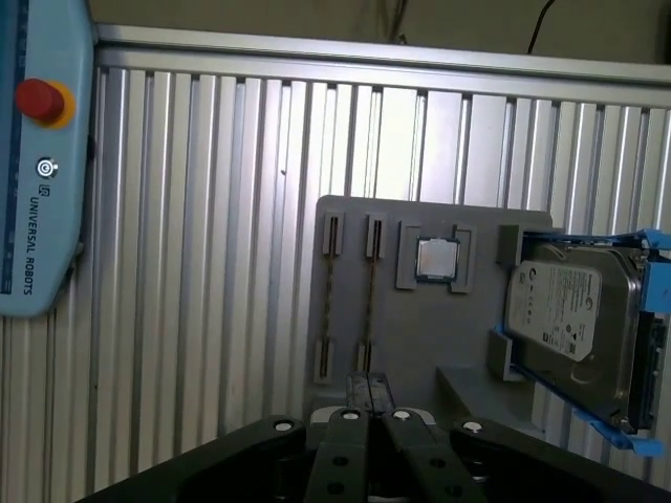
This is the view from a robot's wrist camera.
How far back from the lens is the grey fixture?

36.6 centimeters

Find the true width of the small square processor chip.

3.4 centimeters

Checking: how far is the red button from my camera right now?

30.3 centimeters

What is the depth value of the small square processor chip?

35.0 centimeters

